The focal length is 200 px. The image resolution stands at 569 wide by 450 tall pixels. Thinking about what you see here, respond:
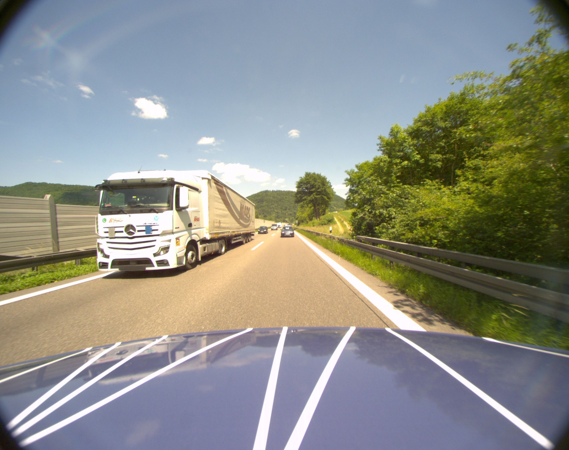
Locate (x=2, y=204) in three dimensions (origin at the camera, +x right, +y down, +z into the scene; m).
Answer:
(-9.58, -0.78, 6.75)

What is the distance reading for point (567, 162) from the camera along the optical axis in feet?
7.30

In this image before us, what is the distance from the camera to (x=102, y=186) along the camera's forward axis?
20.9ft

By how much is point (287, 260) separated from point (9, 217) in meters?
10.2

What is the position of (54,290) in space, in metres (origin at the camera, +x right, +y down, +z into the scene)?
(-6.58, 1.80, 5.69)

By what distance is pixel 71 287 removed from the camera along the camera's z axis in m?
6.01

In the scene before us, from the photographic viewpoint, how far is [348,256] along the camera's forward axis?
333 inches

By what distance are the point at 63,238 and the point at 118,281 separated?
15.4ft

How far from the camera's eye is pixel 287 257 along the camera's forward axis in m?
10.3

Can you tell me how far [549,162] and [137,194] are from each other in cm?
1052

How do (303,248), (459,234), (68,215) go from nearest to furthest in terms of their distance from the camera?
(459,234), (68,215), (303,248)

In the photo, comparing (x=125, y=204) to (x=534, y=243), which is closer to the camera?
(x=534, y=243)

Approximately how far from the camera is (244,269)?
766cm

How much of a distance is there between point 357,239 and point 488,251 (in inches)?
203

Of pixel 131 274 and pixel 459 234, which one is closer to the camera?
pixel 459 234

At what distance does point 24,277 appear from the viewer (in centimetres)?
631

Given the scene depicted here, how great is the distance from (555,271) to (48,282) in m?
12.4

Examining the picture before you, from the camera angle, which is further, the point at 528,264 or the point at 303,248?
the point at 303,248

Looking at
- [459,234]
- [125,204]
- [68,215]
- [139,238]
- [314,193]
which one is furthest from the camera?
[314,193]

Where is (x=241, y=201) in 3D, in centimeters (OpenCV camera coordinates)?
(-346, -200, 1567)

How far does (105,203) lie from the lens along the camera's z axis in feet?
21.3

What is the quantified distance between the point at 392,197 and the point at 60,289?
12.7m

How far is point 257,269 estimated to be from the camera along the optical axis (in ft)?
25.1
